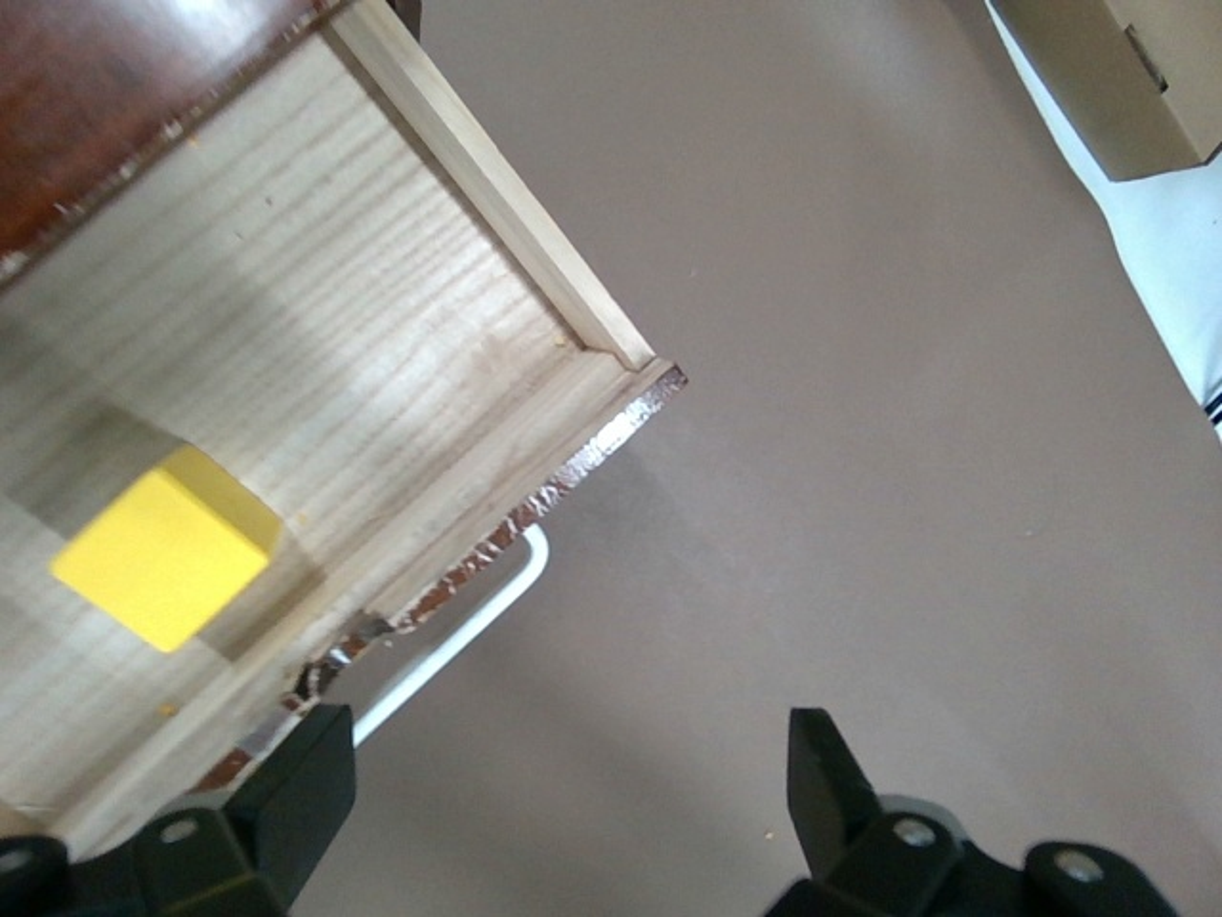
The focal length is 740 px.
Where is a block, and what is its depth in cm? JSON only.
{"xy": [165, 545], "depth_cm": 24.9}
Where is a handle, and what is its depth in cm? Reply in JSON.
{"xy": [459, 631], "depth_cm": 30.8}
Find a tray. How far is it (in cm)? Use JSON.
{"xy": [401, 323], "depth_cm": 30.8}
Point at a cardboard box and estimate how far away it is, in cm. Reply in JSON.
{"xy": [1127, 67], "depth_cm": 46.8}
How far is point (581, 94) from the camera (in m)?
0.429
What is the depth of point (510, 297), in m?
0.319
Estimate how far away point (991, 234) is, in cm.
51.8
